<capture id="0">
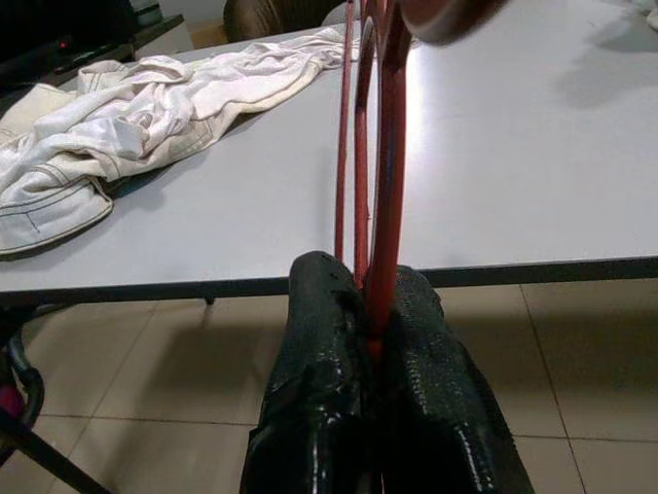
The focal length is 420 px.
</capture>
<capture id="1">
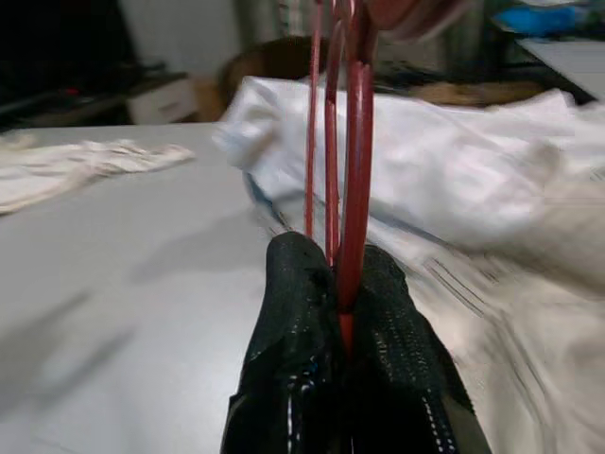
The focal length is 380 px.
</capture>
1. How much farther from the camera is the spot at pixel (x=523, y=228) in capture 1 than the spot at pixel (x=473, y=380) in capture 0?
0.15 m
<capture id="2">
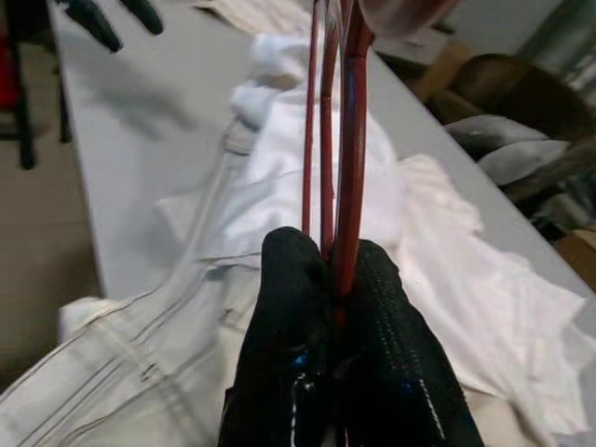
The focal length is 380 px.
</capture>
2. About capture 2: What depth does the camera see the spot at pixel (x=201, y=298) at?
0.29 m
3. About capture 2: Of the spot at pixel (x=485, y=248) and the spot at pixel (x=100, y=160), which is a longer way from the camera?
The spot at pixel (x=485, y=248)
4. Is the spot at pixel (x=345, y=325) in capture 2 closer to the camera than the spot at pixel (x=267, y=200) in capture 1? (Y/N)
Y
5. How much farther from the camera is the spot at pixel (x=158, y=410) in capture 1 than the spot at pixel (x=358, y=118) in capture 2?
0.16 m
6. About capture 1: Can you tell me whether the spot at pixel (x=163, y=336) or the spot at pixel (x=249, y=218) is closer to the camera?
The spot at pixel (x=163, y=336)
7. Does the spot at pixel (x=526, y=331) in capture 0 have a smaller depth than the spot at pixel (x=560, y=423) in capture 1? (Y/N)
N
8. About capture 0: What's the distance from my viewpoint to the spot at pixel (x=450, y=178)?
0.30 m
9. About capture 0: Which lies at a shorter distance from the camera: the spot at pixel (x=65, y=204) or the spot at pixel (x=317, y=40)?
The spot at pixel (x=65, y=204)
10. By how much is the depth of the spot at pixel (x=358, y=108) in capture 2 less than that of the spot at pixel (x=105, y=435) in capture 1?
0.15 m
